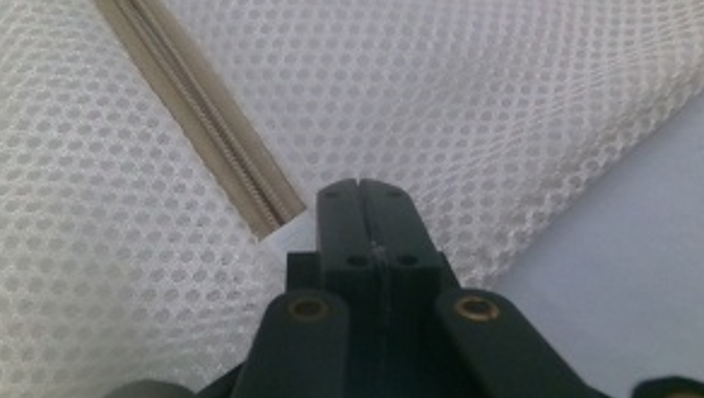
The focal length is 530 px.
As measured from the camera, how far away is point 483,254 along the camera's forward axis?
0.095m

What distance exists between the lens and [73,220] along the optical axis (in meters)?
0.088

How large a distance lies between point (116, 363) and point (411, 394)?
0.045 metres

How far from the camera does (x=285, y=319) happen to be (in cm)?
6.2

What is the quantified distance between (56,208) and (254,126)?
4.1 cm

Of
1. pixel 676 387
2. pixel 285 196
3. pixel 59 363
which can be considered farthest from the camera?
pixel 285 196

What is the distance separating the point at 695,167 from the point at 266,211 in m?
0.106

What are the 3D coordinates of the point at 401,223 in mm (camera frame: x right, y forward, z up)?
(8, 84, -4)

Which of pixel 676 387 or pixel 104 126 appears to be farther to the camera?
pixel 104 126

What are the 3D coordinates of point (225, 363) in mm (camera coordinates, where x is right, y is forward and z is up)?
(-20, 82, -26)

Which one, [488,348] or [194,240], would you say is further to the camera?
[194,240]

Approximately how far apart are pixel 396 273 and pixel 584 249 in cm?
6.7

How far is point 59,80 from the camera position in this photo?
10.1cm

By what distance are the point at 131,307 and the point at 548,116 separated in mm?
88

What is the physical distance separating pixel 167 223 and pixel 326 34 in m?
0.057

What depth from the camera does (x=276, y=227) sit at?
9.6 cm

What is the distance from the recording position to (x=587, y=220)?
12.5 cm

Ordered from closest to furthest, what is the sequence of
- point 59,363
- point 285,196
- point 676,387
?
point 676,387
point 59,363
point 285,196

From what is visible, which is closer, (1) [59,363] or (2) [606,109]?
(1) [59,363]

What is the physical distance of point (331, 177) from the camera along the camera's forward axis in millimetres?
103

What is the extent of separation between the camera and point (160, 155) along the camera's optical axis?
0.319 feet

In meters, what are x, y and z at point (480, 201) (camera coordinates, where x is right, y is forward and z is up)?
(0.023, 0.098, 0.000)

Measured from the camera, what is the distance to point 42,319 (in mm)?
80
